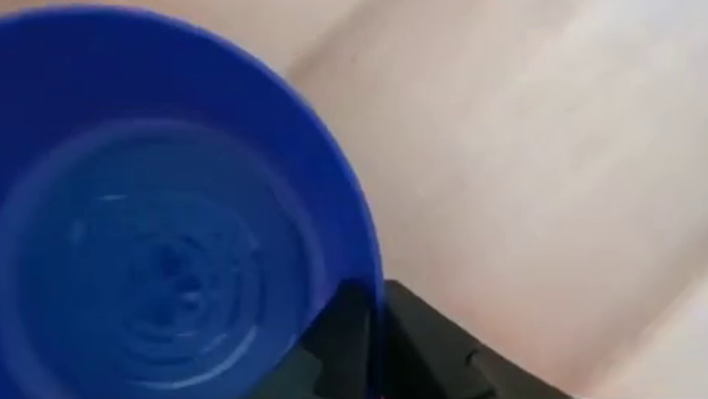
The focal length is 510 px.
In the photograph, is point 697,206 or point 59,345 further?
point 697,206

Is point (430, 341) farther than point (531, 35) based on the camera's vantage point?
No

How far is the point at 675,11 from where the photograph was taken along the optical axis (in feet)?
0.540

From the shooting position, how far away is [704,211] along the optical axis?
6.86 inches

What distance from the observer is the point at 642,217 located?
0.170 metres

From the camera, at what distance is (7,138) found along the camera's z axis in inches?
4.52

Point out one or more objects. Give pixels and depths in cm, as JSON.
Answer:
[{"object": "solid blue mini bowl", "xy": [103, 246], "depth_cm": 13.4}]

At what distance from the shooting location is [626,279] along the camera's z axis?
17.1 cm

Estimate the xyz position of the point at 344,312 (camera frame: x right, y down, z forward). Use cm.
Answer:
(-0.2, 1.9, 8.7)

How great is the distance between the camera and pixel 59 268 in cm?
13.1

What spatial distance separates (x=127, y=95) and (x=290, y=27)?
0.160ft

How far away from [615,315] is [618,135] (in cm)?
5.9

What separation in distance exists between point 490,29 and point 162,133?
98 mm

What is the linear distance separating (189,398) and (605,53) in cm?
16.0

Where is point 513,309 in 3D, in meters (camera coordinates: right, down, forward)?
(0.051, 0.035, 0.165)

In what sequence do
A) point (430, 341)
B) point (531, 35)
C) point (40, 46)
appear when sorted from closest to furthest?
point (430, 341) < point (40, 46) < point (531, 35)

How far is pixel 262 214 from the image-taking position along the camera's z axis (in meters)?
0.138

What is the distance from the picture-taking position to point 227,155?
134mm
